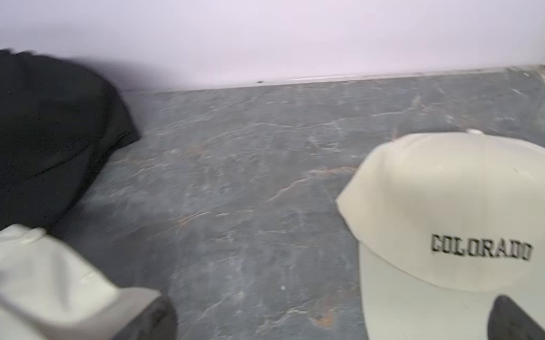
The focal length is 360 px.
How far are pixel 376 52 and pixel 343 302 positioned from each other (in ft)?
1.020

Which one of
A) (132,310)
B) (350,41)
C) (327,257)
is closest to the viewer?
(132,310)

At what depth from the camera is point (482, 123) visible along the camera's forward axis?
0.413 metres

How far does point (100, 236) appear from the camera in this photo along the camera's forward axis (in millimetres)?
425

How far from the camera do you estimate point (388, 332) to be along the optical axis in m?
0.306

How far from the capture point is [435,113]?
17.16 inches

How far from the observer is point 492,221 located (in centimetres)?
25.9

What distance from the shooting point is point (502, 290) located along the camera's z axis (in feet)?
0.997

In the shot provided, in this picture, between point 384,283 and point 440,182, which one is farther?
point 384,283

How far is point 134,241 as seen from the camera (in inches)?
16.19

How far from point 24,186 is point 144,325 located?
0.412 m

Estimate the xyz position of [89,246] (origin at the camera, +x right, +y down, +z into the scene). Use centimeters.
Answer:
(-18.5, 7.0, 41.9)

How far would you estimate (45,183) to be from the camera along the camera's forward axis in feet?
1.421

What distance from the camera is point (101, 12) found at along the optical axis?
50.0 centimetres

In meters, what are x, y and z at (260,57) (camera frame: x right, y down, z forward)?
(-0.015, -0.153, 0.506)

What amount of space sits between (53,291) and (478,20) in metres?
0.509

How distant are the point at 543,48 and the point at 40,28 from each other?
27.57 inches

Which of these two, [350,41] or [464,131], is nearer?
[464,131]

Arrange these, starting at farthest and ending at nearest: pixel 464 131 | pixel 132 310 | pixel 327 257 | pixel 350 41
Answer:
pixel 350 41 → pixel 464 131 → pixel 327 257 → pixel 132 310

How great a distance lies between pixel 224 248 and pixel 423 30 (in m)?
0.355

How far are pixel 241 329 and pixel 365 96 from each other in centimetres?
30.7

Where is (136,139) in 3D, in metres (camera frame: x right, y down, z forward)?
(-0.174, -0.042, 0.504)

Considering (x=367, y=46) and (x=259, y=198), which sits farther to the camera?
(x=367, y=46)
